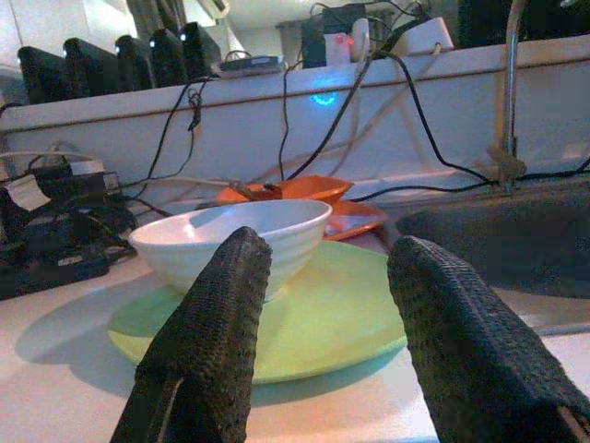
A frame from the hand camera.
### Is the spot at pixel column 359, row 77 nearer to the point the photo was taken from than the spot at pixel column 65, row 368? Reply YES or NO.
NO.

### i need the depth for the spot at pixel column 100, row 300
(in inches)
14.1

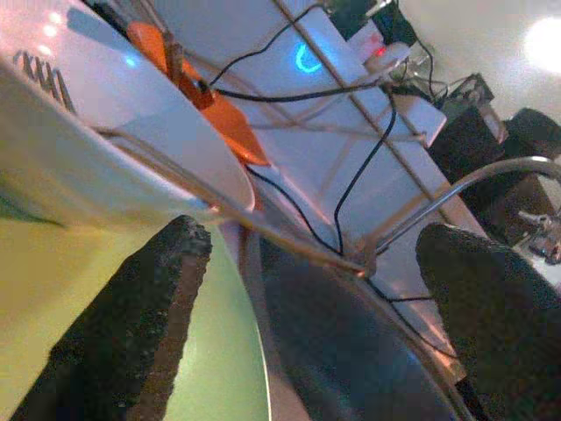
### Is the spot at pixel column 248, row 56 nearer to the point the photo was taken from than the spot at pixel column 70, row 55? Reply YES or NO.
NO.

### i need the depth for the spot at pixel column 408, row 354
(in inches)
23.9

